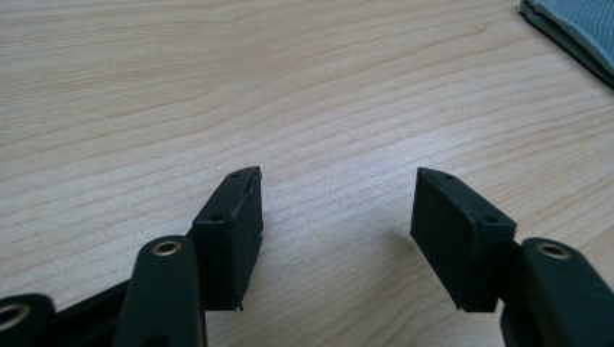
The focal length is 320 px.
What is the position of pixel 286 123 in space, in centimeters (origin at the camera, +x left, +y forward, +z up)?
(0.9, 13.4, 2.1)

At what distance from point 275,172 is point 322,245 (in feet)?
0.11

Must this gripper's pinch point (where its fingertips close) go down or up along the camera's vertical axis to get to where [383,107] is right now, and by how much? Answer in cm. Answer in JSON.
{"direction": "up", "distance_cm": 3.8}

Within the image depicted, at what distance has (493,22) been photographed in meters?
0.19

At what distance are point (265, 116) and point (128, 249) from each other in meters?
0.07

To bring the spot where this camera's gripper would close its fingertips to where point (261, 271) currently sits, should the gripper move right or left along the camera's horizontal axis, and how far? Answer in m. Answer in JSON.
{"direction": "left", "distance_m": 0.024}

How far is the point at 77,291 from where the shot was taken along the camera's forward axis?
94 mm

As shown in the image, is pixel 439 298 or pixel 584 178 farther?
pixel 584 178

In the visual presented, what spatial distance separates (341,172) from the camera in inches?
4.85

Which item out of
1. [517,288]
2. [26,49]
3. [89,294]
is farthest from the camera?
[26,49]

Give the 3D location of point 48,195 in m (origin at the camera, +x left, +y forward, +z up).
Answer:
(0.091, 0.109, -0.008)

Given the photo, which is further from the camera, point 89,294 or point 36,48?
point 36,48

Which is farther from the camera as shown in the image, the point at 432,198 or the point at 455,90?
the point at 455,90

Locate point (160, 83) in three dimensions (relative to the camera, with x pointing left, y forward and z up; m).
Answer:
(0.066, 0.141, 0.041)

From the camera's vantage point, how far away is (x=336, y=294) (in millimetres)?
99

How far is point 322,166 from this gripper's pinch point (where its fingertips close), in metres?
0.01

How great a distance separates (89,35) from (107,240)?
0.372ft

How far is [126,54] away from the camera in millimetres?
150

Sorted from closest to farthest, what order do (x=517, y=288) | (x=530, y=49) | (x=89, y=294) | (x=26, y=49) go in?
(x=517, y=288)
(x=89, y=294)
(x=26, y=49)
(x=530, y=49)

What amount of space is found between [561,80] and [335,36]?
120 millimetres

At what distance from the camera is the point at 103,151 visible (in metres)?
0.12

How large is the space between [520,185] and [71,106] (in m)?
0.19

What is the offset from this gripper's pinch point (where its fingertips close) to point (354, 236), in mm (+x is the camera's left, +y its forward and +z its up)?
(-7, -4, -14)

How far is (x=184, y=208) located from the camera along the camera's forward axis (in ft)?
0.36

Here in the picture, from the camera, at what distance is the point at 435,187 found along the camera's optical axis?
8.2cm

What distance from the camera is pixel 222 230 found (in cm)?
6.7
